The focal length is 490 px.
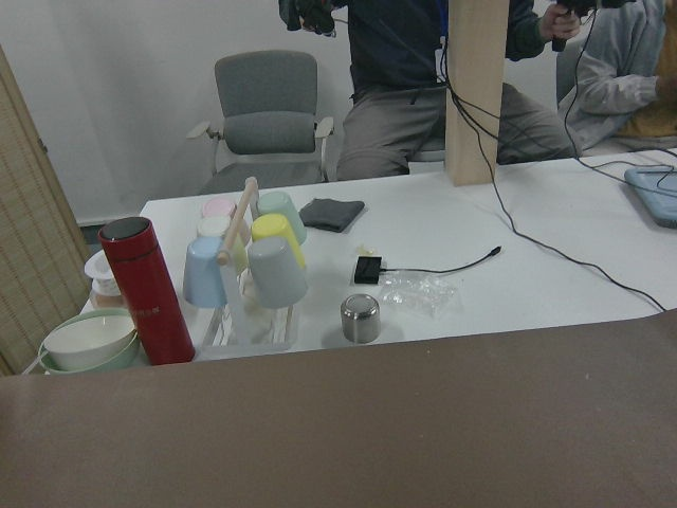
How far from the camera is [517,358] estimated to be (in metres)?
0.558

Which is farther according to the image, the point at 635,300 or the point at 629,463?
the point at 635,300

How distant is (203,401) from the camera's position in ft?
1.752

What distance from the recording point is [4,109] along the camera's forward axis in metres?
1.105

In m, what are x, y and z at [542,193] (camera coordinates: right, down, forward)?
(0.416, -0.131, 1.009)

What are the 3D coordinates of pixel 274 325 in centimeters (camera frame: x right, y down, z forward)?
(-9.3, 9.9, 71.2)

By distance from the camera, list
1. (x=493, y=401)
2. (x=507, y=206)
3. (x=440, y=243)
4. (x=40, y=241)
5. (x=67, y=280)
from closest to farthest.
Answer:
1. (x=493, y=401)
2. (x=440, y=243)
3. (x=507, y=206)
4. (x=40, y=241)
5. (x=67, y=280)

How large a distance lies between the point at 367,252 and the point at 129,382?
446mm

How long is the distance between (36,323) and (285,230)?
35.35 inches

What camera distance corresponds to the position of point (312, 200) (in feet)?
3.373

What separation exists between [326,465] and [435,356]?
0.188 metres

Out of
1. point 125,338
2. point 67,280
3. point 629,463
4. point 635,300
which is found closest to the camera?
point 629,463

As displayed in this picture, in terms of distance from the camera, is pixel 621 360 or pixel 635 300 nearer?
pixel 621 360

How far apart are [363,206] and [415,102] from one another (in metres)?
0.558

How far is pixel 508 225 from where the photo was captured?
91.3cm

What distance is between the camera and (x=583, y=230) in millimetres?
884

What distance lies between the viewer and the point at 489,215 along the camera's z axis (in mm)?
951

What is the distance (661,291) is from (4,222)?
1.317 m

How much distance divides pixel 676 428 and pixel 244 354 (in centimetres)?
49.8

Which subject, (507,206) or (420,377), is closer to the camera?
(420,377)

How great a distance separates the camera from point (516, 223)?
0.916 meters

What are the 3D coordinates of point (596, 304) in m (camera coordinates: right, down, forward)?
(0.373, 0.069, 0.714)

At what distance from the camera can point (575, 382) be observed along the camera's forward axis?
20.46 inches
